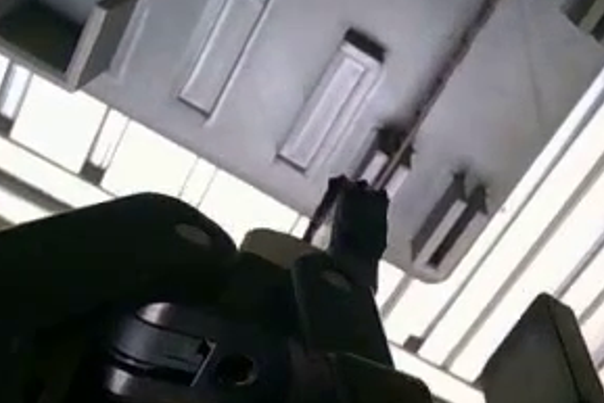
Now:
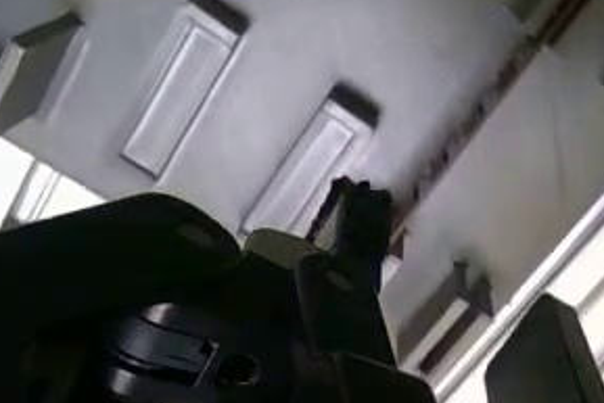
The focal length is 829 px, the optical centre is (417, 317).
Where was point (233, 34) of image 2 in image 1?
out of view
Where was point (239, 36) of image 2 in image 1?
out of view
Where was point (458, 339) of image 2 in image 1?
[461, 233]
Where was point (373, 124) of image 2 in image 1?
[380, 59]
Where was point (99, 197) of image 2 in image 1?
[161, 136]
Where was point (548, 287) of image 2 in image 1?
[534, 191]
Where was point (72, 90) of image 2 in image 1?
[137, 48]
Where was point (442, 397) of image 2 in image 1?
[452, 295]
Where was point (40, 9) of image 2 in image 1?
out of view
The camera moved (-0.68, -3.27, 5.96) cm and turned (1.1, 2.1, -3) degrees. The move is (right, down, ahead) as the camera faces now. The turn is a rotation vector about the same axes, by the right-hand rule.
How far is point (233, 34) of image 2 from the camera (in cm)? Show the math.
In image 1: out of view, so can't triangulate
Depth ~ 23.5 cm
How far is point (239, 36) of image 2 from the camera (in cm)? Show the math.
In image 1: out of view, so can't triangulate
Depth ~ 24.0 cm
